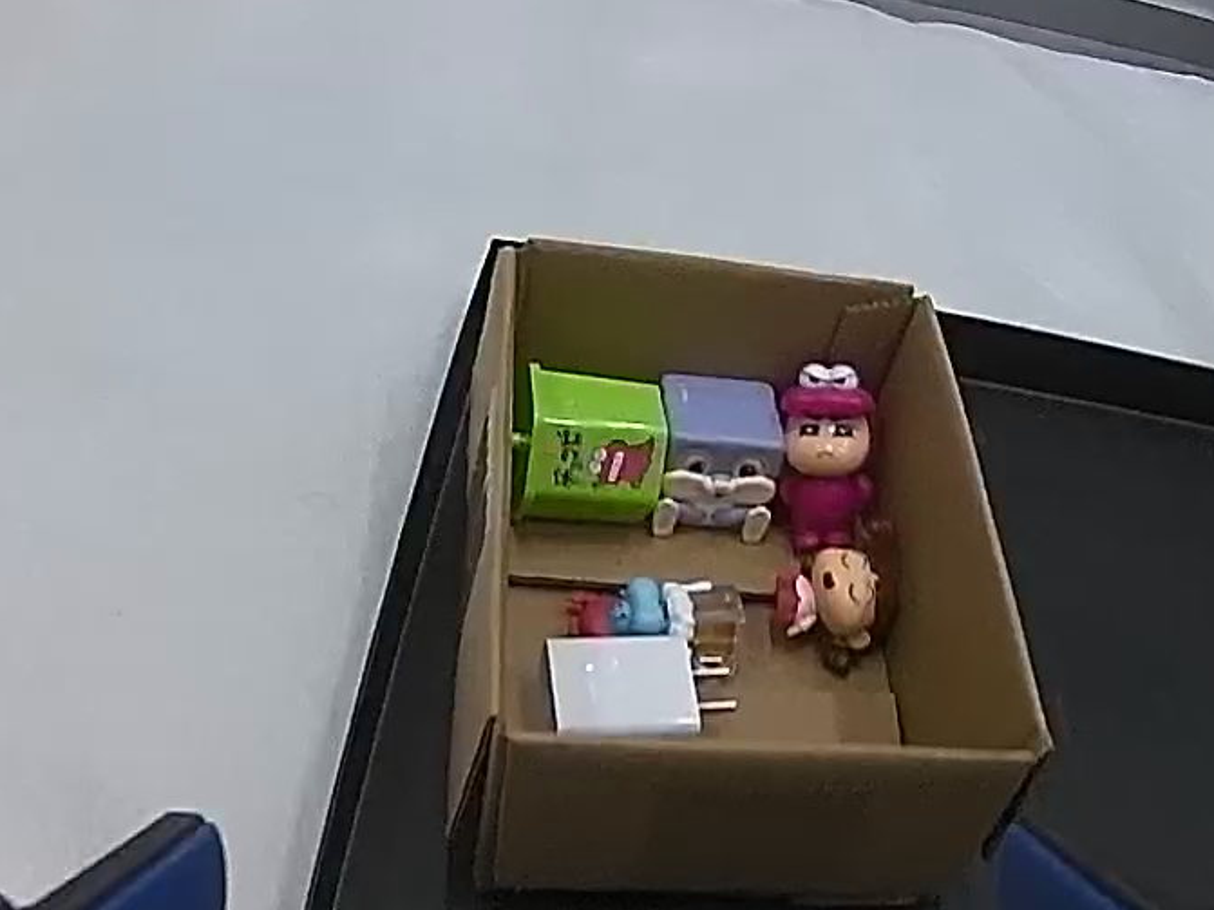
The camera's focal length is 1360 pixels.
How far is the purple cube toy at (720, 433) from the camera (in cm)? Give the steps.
Physical span: about 5.2 cm
Edge pixels: (714, 527), (724, 379)
Apparent span = sqrt((724 - 714)^2 + (527 - 379)^2) = 148 px
Depth = focal length * physical span / apparent span = 1360 * 5.2 / 148 = 47.8 cm
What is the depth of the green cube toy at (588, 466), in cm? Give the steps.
Physical span: about 4.8 cm
Edge pixels: (584, 519), (596, 377)
Apparent span = sqrt((596 - 584)^2 + (519 - 377)^2) = 143 px
Depth = focal length * physical span / apparent span = 1360 * 4.8 / 143 = 45.7 cm
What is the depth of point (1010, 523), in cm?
52.5
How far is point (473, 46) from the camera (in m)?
0.691
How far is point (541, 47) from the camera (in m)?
0.697
